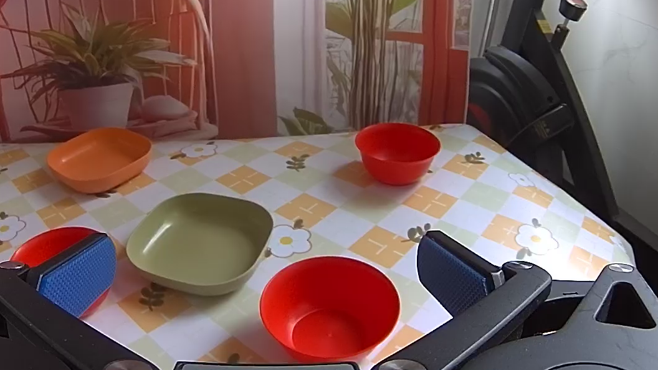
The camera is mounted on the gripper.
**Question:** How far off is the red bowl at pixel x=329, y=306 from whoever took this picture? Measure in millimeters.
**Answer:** It's roughly 422 millimeters from the lens.

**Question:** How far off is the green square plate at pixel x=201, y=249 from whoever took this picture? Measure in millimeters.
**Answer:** It's roughly 510 millimeters from the lens.

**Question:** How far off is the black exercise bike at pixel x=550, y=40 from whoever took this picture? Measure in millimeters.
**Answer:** It's roughly 777 millimeters from the lens.

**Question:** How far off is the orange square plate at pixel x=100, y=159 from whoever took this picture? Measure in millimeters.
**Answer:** It's roughly 700 millimeters from the lens.

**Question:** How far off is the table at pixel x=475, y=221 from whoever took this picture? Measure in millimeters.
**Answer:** It's roughly 531 millimeters from the lens.

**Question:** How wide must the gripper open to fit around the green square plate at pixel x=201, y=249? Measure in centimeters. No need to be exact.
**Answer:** Roughly 15 centimeters.

